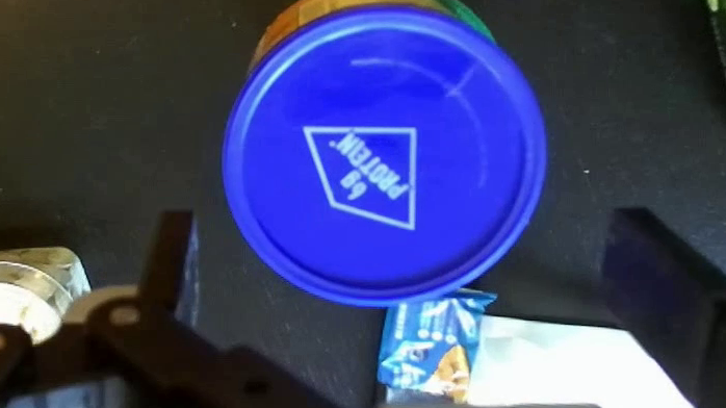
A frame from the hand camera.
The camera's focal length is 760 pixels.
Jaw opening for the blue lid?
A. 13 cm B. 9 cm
B.
